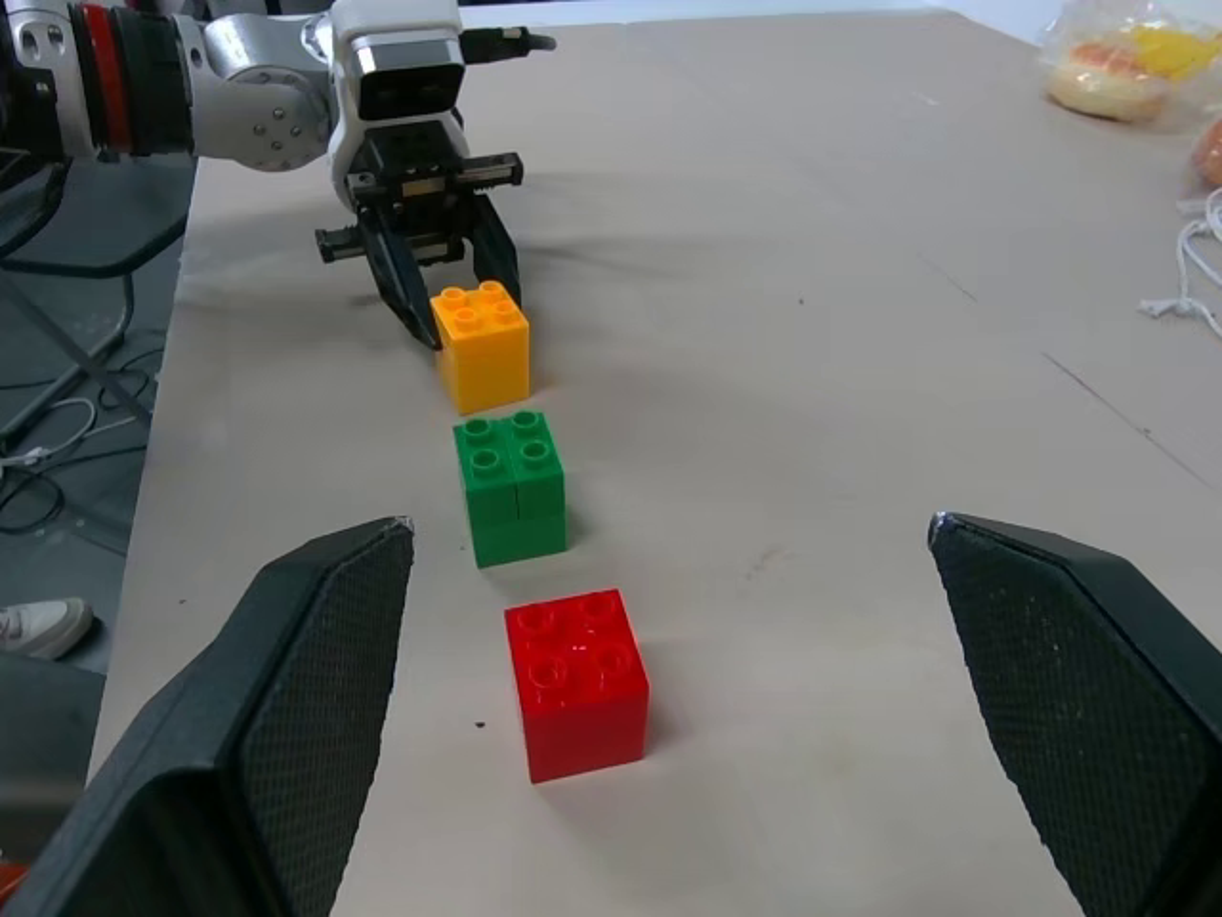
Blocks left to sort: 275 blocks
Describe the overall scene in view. Three toy building blocks, one orange, one green and one red, sit in a rough line on a pale tabletop between two dark gripper fingers. A second robot arm reaches in from the upper left with its gripper at the orange block. Some plastic-wrapped items and a white cord lie at the upper right, and part of the floor with cables and a shoe shows on the left.
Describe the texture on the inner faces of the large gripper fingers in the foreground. A fine, textured grid-like pattern
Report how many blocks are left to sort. 275 blocks
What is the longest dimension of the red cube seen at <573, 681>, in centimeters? Looks like 4.5 cm.
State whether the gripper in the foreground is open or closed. Open
